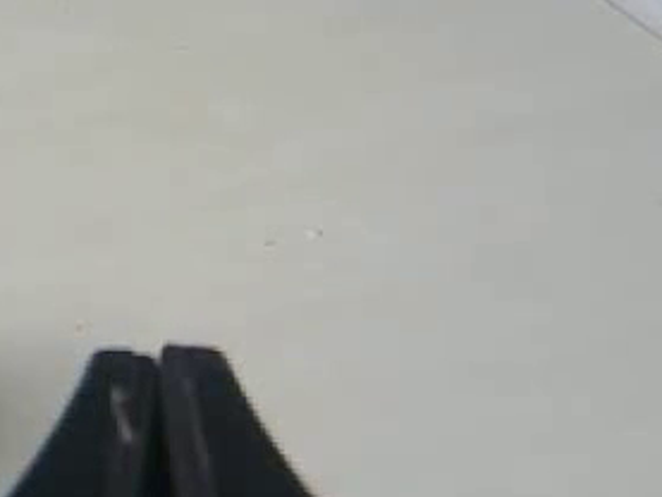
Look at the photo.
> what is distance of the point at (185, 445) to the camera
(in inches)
Somewhere near 3.8 in.
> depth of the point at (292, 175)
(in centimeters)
Depth: 47.9 cm.
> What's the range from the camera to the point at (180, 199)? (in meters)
About 0.464 m.
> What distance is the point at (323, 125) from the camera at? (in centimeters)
The point at (323, 125) sits about 51.1 cm away.
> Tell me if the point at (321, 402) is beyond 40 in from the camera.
No.
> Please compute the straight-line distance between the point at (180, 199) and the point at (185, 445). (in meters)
Approximately 0.373 m.
